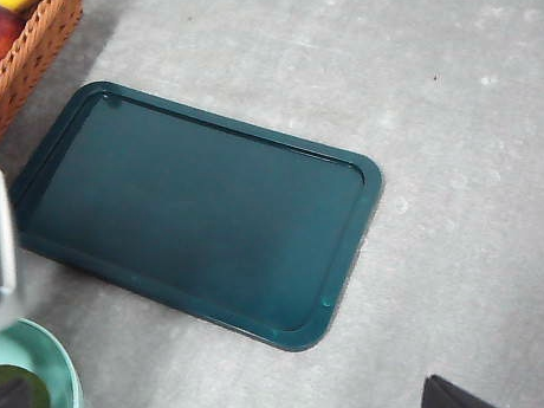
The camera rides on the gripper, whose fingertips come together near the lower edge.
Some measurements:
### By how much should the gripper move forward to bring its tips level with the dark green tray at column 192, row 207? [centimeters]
29.6 cm

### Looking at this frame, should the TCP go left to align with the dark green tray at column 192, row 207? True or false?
true

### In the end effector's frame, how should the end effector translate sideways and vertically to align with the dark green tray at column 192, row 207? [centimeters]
left: 2.6 cm; down: 3.5 cm

